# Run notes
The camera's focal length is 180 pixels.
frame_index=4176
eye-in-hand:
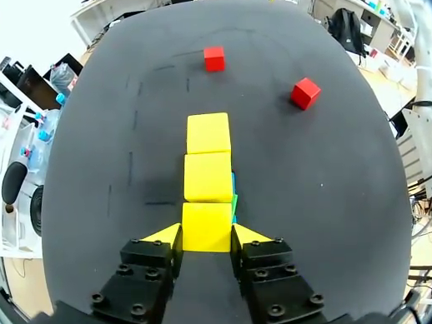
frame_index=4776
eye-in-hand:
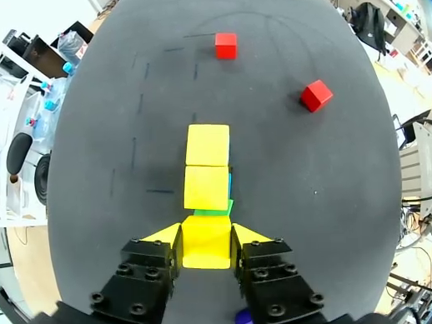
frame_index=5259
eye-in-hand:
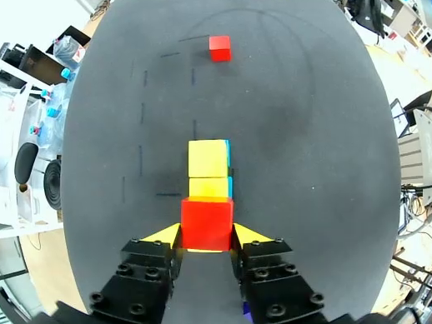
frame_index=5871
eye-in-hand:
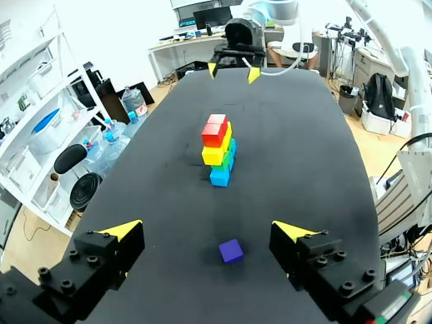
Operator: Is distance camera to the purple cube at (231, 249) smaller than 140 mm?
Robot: nope
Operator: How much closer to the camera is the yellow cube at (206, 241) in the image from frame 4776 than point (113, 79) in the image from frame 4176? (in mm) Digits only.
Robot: 182
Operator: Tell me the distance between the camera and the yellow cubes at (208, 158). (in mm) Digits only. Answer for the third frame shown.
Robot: 142
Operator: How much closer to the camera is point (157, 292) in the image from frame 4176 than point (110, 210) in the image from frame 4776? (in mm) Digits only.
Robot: 158
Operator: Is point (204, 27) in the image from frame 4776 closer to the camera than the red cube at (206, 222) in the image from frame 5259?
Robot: nope
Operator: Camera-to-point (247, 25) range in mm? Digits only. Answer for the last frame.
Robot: 318
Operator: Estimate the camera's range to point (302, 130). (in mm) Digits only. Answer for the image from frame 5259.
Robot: 223
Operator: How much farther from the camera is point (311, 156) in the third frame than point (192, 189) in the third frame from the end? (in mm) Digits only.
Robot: 97
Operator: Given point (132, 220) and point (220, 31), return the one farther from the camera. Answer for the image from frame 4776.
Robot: point (220, 31)
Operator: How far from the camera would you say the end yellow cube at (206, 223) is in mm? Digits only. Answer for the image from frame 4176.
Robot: 97
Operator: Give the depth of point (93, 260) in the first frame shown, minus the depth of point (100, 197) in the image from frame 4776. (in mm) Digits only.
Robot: -44
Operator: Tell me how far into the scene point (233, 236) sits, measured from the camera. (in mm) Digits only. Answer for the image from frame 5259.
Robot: 107
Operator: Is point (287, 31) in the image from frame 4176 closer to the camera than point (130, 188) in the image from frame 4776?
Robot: nope
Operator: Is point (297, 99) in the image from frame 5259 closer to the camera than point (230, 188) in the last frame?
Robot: yep
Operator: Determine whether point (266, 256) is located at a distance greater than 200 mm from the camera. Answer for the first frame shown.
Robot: nope
